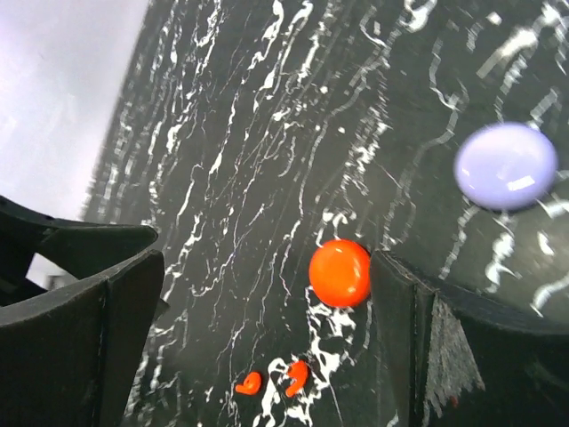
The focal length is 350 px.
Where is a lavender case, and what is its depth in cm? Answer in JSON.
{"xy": [505, 165], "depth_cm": 18.8}
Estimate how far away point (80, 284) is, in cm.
10.1
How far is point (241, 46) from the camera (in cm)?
41.6
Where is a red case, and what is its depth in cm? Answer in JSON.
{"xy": [340, 273], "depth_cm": 24.5}
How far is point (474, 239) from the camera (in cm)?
21.2
